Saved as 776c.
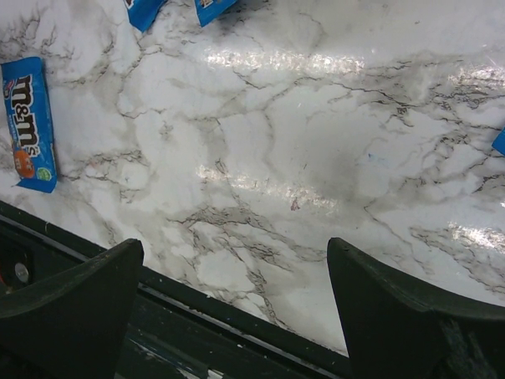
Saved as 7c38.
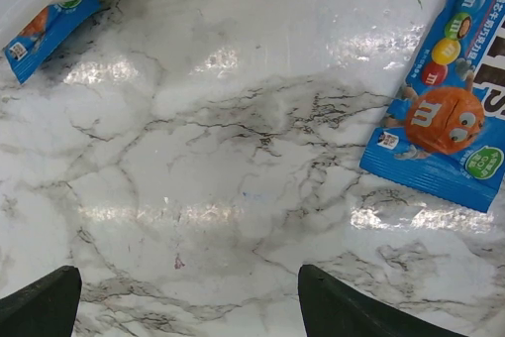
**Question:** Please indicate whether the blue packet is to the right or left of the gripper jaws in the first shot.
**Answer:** left

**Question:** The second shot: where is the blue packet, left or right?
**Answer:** right

